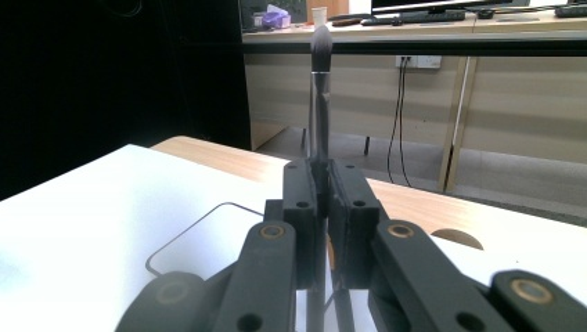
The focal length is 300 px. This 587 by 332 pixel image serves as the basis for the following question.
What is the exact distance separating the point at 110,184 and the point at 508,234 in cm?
49.9

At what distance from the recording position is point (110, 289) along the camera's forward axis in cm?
26.4

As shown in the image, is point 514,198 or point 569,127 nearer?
point 569,127

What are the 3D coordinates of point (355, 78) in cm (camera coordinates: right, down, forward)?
(28.5, -40.1, 138.3)

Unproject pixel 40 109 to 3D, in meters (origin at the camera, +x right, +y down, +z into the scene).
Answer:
(-0.860, -0.189, 1.018)

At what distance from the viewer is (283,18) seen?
1.72m

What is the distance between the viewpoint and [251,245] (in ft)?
0.21

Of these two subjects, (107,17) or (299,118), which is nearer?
(107,17)

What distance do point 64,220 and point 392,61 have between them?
1242 millimetres

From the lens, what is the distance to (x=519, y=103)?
1.12m

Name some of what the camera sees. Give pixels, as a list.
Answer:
- slim makeup brush [319, 83]

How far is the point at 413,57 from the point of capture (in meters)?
1.20

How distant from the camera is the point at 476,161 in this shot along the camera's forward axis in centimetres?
161.6

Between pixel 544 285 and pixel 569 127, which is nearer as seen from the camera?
pixel 544 285

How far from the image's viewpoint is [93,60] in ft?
3.80

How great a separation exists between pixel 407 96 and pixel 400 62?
0.482ft

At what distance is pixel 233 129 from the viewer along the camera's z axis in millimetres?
1417

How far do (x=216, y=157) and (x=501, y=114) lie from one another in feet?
3.80
